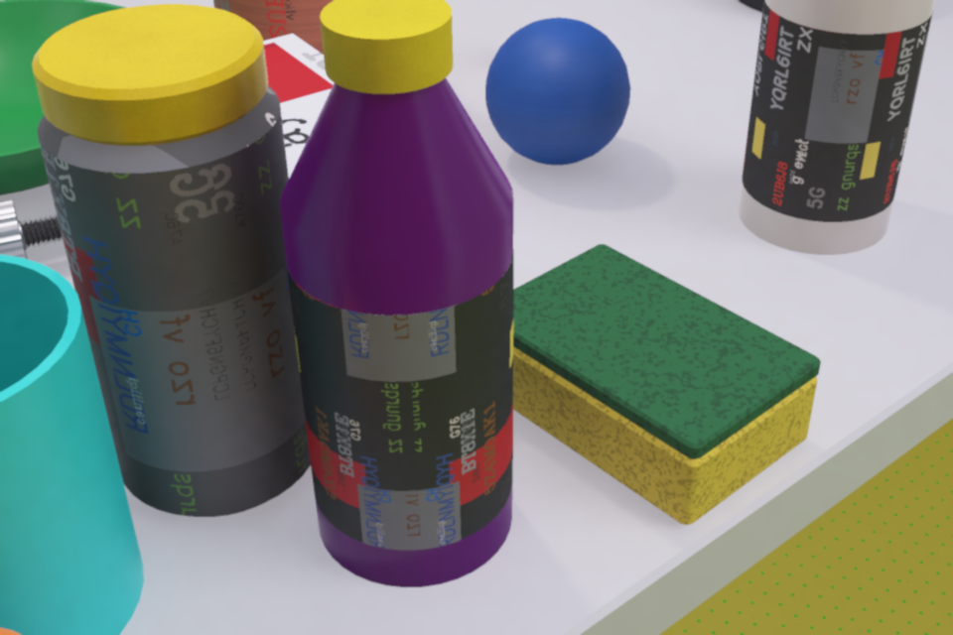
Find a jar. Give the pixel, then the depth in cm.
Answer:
(179,249), 31.5 cm

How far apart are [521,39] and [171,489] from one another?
0.832 feet

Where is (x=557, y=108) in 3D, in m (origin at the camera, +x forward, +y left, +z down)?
(0.512, -0.033, -0.086)

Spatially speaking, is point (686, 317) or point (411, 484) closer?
point (411, 484)

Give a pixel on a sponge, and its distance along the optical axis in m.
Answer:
(656, 381), 0.374 m

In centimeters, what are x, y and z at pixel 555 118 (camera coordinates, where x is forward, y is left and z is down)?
(51.4, -3.2, -8.2)

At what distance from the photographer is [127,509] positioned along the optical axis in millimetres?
342

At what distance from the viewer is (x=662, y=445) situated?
361 mm

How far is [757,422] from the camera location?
1.213ft

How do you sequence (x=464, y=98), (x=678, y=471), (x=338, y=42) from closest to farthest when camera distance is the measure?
(x=338, y=42) → (x=678, y=471) → (x=464, y=98)

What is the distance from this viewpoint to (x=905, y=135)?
0.476 meters

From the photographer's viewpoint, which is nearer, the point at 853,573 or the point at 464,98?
the point at 464,98

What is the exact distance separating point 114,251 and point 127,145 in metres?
0.030

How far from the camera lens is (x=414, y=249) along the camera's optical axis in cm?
28.9

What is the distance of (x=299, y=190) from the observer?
29.9 cm

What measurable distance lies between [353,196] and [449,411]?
0.064 meters

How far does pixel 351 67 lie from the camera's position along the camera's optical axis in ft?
0.912

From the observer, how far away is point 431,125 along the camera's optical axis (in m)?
0.287
